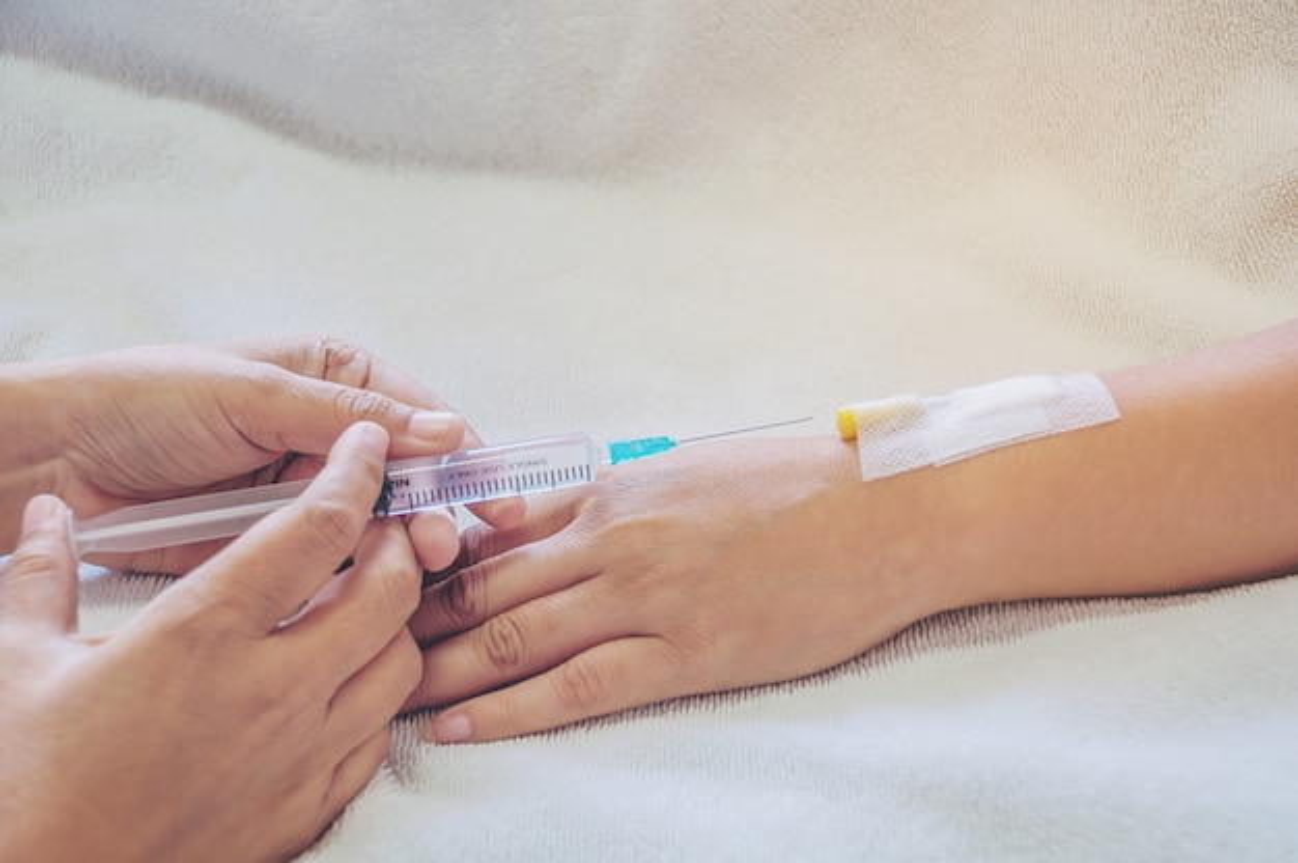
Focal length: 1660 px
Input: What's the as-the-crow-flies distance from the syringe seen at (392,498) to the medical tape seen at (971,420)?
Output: 12.9 centimetres
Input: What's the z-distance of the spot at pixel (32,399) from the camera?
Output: 37.4 centimetres
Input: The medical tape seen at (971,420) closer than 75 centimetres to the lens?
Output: Yes
